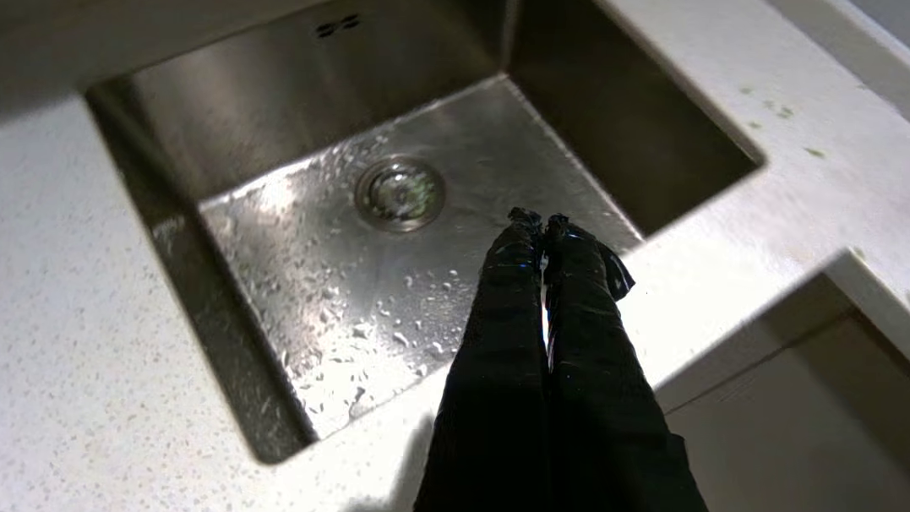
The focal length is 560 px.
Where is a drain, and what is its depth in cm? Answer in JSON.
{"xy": [400, 186], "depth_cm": 72.2}
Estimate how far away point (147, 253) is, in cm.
41.7
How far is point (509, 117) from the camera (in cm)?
78.3
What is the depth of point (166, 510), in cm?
34.0
